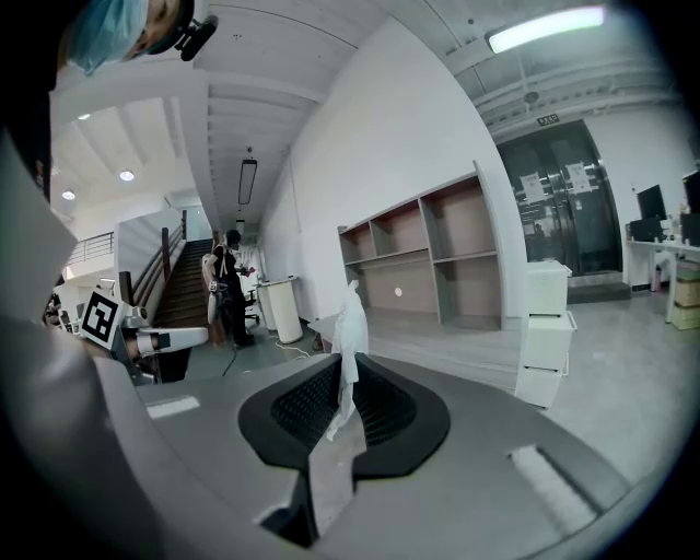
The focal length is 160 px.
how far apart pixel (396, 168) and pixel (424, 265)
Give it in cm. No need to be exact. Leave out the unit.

56

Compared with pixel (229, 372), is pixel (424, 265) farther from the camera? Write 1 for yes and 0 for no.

0

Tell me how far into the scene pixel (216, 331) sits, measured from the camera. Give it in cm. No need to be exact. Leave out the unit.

193

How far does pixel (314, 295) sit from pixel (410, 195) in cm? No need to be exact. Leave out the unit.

156

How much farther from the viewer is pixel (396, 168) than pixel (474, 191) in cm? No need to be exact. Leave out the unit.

28

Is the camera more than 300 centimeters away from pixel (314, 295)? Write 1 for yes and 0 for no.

0

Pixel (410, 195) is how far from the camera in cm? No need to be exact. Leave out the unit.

79

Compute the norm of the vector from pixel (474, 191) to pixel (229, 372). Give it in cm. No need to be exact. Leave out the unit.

214

